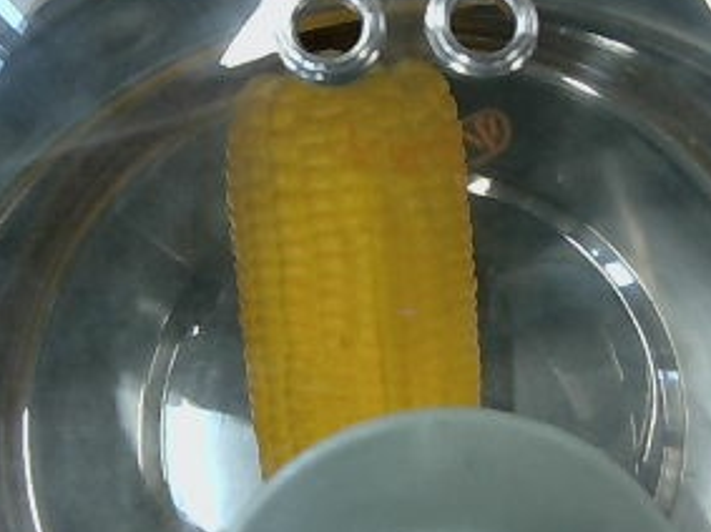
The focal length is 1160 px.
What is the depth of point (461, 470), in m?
0.155
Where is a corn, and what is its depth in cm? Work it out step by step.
Location: (347, 176)
Endpoints: (236, 277), (471, 254)
Apparent size = √((471 − 236)² + (277 − 254)²) = 236 px
Real size ≈ 4.9 cm
Distance = focal length × real size / apparent size = 1160 × 4.9 / 236 = 24.1 cm
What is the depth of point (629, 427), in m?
0.294
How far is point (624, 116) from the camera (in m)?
0.262
